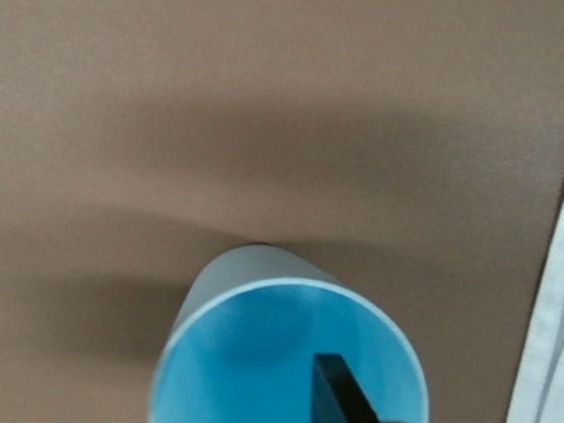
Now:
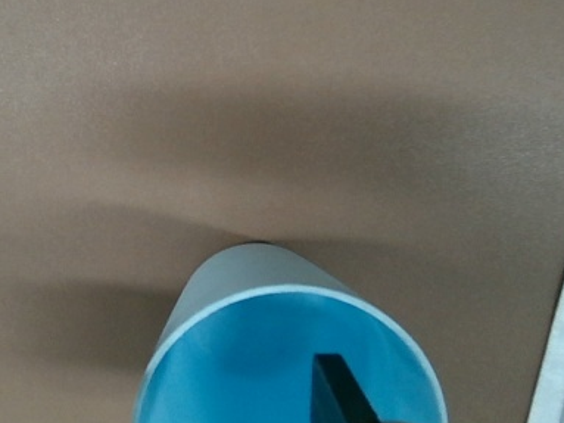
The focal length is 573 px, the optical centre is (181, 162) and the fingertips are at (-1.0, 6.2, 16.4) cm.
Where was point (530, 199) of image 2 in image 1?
[509, 205]
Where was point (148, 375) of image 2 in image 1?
[160, 366]
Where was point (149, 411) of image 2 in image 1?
[162, 401]
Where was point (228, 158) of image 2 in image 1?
[232, 166]
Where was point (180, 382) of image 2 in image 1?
[190, 373]
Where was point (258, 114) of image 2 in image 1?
[260, 126]
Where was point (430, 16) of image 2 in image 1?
[417, 37]
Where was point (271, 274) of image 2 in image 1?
[273, 272]
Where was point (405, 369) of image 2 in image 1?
[396, 361]
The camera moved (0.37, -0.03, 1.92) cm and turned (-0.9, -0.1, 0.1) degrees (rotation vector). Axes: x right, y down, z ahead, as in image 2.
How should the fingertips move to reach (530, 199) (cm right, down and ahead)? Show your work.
Same point in image 1: (509, 205)
Lens distortion: small
Without the rotation = (509, 205) rotated by (0.9, 0.1, -0.1) degrees = (510, 195)
Parallax in x = 510 - 530 = -20 px
Pixels from centre = 510 - 181 = 329 px
Depth = (focal length · move right - pixels from centre · move ahead) / parallax = (573 · 0.37 - 329 · 1.92) / (-20) = (212.01 - 631.68) / (-20) = -419.67 / (-20) = 21.0 cm
Right of the camera ≈ 13.0 cm
Down from the camera ≈ 1.4 cm
Offset = (right, down, depth) - fingertips = (13.0, 1.4, 21.0) - (-1.0, 6.2, 16.4) = (14.0, -4.8, 4.6) cm
Is that point where the fingertips would close? no
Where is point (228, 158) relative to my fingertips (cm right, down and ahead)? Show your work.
Same point in image 1: (232, 166)
Lens distortion: small
Without the rotation = (232, 166) rotated by (0.9, 0.1, -0.1) degrees = (233, 157)
Parallax in x = 233 - 228 = 5 px, too small to triangulate
Estimated depth ≈ 21.5 cm
Right of the camera = (x - centre x) · depth / focal length = (228 - 181) · 21.5 / 573 = 1.8 cm
Down from the camera = (y - centre y) · depth / focal length = (158 - 162) · 21.5 / 573 = -0.2 cm
Offset = (right, down, depth) - fingertips = (1.8, -0.2, 21.5) - (-1.0, 6.2, 16.4) = (2.8, -6.4, 5.1) cm
Is that point where the fingertips would close? no
